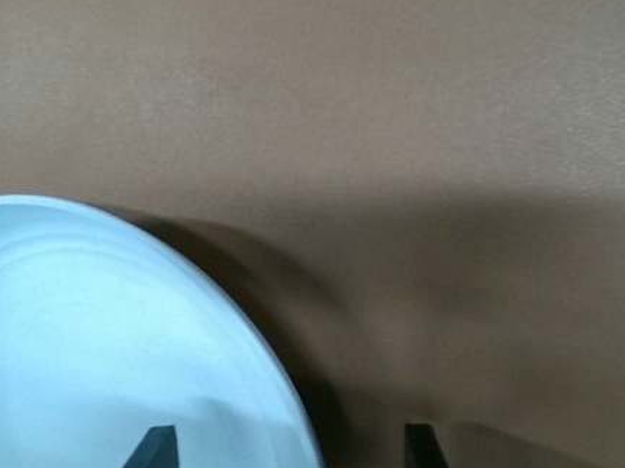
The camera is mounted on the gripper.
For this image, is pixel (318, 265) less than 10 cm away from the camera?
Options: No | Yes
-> No
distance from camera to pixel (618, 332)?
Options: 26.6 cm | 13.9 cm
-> 13.9 cm
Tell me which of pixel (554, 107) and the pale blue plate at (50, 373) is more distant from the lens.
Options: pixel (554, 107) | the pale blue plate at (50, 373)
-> the pale blue plate at (50, 373)
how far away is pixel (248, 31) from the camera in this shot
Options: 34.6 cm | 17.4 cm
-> 17.4 cm
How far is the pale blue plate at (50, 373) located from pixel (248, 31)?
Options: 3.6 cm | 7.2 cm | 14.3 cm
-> 14.3 cm
